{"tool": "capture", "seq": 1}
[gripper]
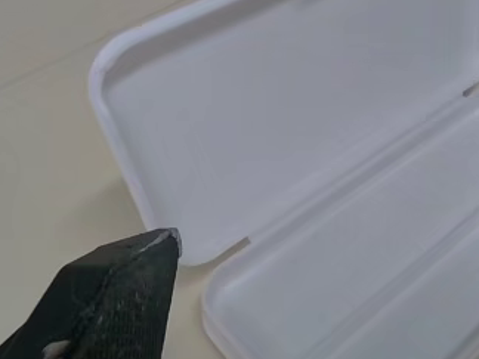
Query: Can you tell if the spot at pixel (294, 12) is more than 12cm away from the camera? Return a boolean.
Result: true
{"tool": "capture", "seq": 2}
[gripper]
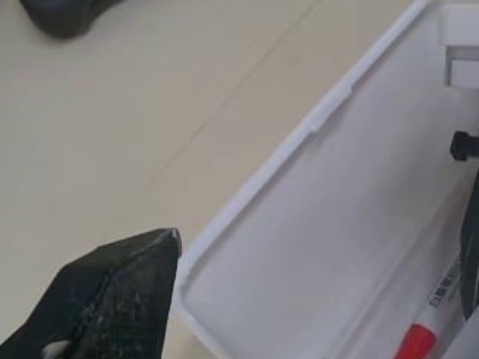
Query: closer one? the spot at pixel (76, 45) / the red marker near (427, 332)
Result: red marker near (427, 332)
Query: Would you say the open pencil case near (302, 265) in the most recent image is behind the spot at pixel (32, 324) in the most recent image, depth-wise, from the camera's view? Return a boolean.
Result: true
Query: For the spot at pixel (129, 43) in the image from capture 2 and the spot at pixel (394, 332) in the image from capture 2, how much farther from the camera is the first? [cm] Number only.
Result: 19.3
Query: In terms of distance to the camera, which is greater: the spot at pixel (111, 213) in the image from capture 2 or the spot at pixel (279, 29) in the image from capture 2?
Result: spot at pixel (279, 29) in the image from capture 2
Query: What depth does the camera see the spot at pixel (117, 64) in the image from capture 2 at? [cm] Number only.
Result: 45.5
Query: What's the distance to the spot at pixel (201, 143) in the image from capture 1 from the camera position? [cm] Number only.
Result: 21.0
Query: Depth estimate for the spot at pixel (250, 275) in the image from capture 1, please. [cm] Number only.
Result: 23.8
